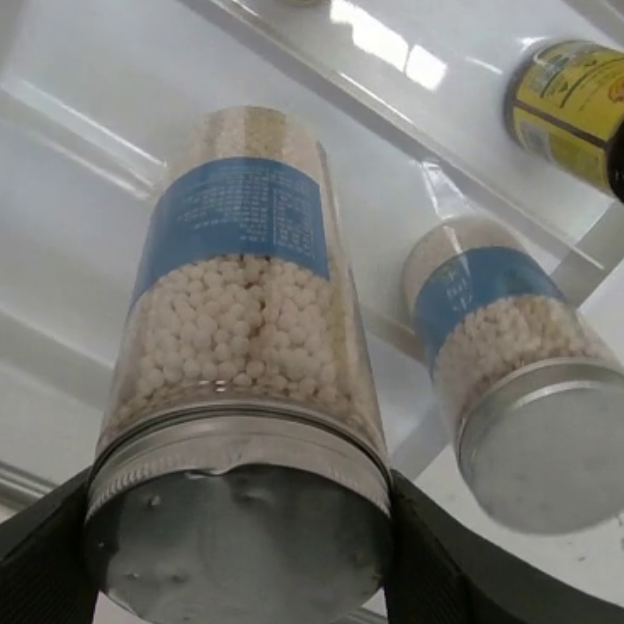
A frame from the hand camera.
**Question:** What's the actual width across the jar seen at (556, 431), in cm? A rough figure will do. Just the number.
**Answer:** 6

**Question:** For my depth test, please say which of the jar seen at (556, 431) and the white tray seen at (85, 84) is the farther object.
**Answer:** white tray

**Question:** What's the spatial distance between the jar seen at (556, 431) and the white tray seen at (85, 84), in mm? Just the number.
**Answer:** 235

